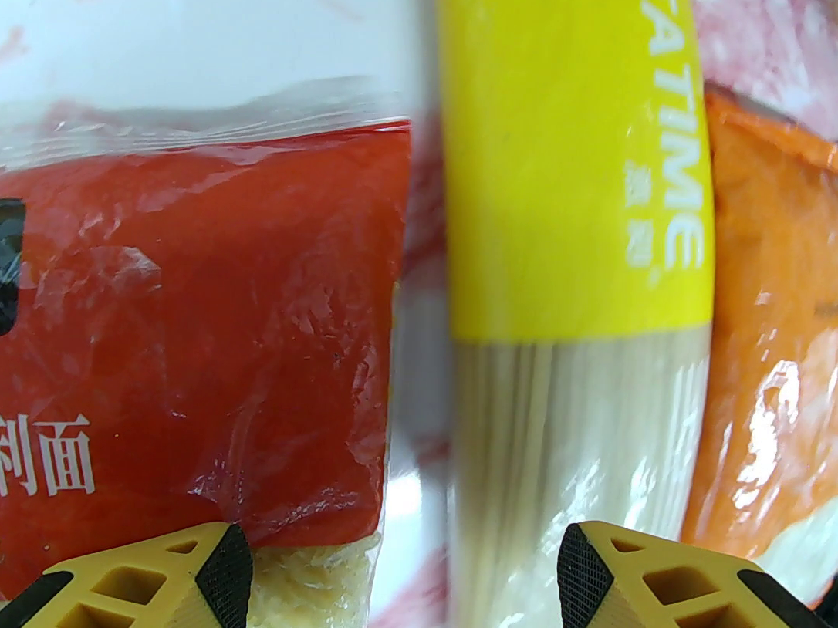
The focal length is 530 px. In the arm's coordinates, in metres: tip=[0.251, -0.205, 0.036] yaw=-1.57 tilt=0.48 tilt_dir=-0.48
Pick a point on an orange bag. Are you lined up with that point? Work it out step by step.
Orange bag: pixel (807, 356)
Spot straight below the gripper: (341, 471)
Error right in the image ≈ 0.128 m
Error up in the image ≈ 0.027 m
Image right, in the arm's axes = (cos(yaw), sin(yaw)) = (cos(-1.57), sin(-1.57)) = (0.001, -1.000)
Image up, in the arm's axes = (-sin(yaw), cos(yaw)) = (1.000, 0.001)
Move = error right × image right + error up × image up = 0.128 × (0.001, -1.000) + 0.027 × (1.000, 0.001) = (0.027, -0.128) m
New position = tip + move = (0.251, -0.205) + (0.027, -0.128) = (0.278, -0.333) m
Distance to move = √(0.027² + (-0.128)²) = 0.131 m
Lined up (within 0.02 m)? 0.131 ≥ 0.02, so no
